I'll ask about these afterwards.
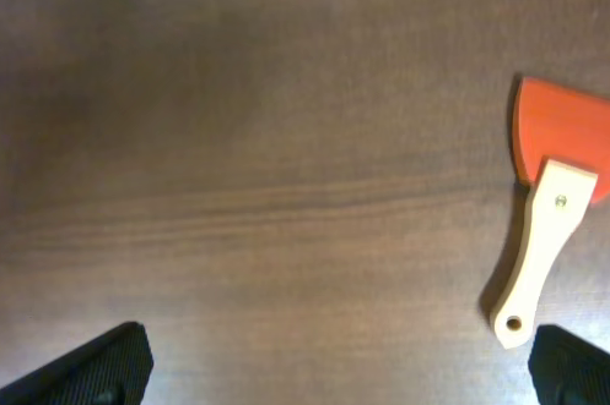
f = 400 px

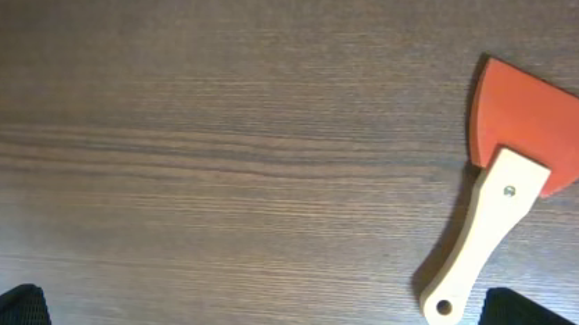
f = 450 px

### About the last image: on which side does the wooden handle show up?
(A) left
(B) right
(B) right

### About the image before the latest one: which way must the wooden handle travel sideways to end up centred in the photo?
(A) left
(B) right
(A) left

